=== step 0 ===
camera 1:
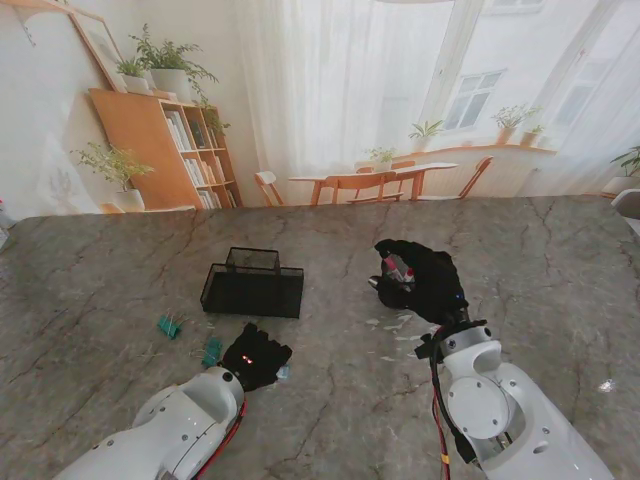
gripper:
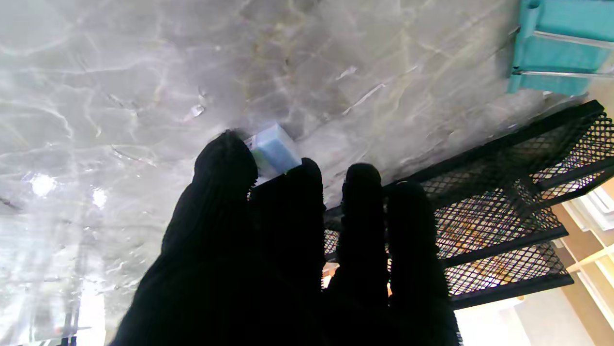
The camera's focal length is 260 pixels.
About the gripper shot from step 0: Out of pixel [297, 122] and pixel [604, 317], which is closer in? pixel [297, 122]
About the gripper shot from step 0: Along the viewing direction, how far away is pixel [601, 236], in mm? 357
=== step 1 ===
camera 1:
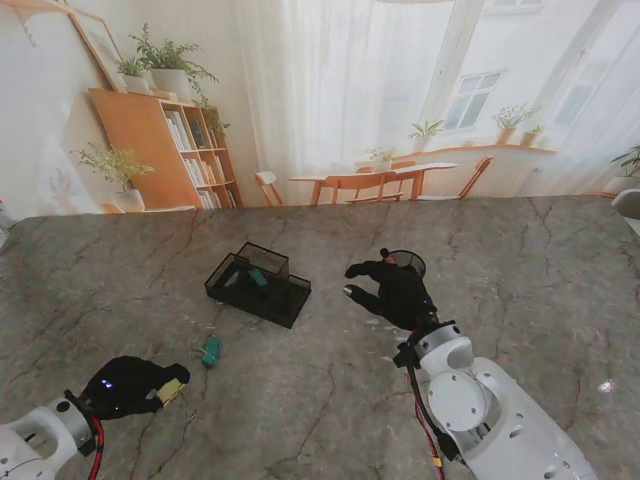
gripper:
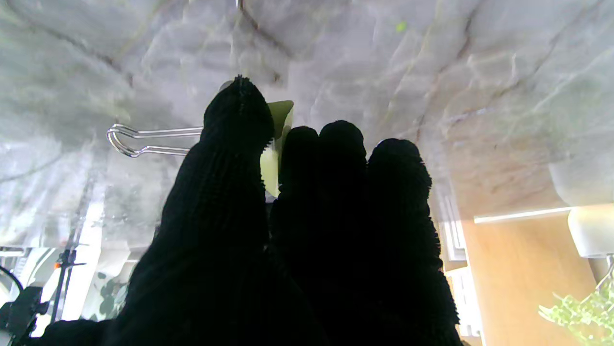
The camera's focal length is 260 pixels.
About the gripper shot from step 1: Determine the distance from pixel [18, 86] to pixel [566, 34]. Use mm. 240
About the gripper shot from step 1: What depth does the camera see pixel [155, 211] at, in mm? 362
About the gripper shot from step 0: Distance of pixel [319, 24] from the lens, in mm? 80
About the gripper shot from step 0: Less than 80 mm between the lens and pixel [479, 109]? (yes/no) no
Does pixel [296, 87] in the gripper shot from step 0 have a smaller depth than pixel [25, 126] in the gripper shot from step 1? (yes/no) yes
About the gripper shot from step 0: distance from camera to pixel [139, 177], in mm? 125
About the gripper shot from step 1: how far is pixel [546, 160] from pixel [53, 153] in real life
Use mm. 393
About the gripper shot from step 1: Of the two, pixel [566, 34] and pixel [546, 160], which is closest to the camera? pixel [566, 34]
